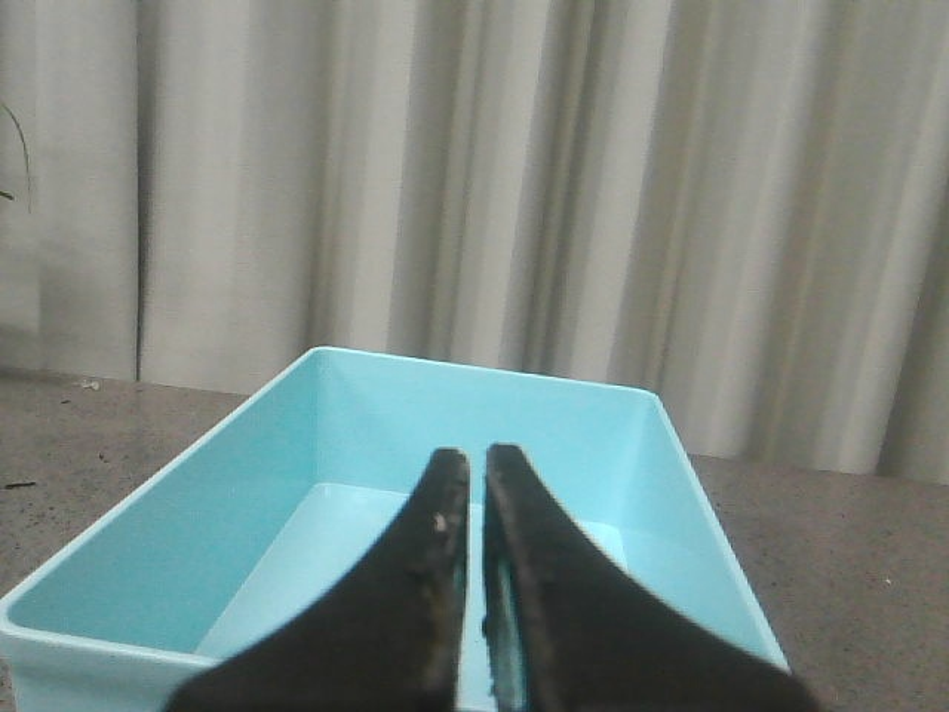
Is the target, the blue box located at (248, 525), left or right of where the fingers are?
left
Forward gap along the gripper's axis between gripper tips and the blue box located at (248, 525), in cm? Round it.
24
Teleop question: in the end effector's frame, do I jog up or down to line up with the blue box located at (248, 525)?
down
